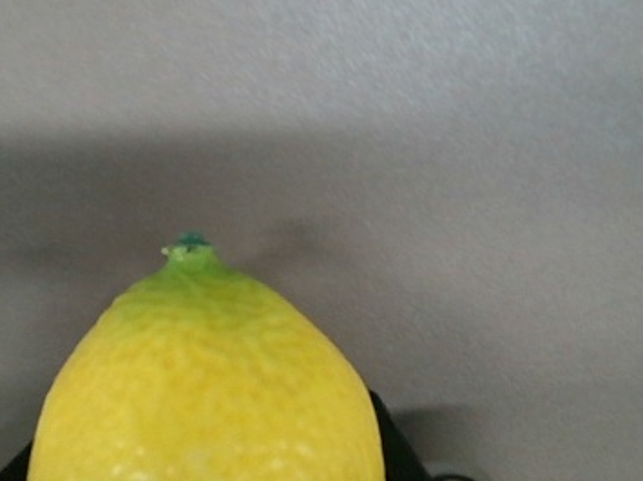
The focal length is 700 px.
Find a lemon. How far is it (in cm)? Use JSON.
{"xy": [207, 458], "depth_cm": 9.6}
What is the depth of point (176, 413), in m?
0.100
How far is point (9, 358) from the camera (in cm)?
15.3
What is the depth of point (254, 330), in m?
0.113
